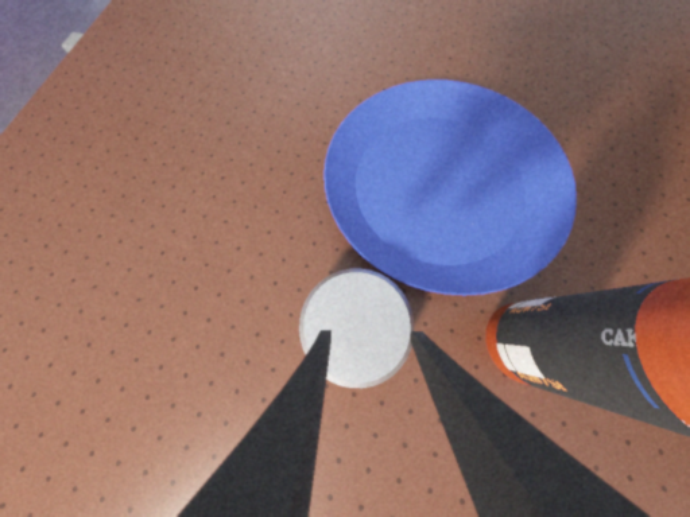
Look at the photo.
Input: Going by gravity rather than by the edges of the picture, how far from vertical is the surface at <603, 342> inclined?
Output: 0°
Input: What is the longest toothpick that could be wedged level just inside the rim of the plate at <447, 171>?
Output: 22.4 centimeters
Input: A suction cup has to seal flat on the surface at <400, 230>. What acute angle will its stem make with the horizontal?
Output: 90°
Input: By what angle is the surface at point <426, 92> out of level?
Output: 36°
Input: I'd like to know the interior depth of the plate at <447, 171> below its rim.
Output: 1.9 centimeters
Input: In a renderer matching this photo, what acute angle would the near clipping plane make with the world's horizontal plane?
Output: 16°
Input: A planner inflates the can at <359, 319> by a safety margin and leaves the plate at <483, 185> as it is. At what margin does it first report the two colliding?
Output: 0.4 centimeters
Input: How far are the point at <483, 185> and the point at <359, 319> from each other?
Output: 18.5 centimeters
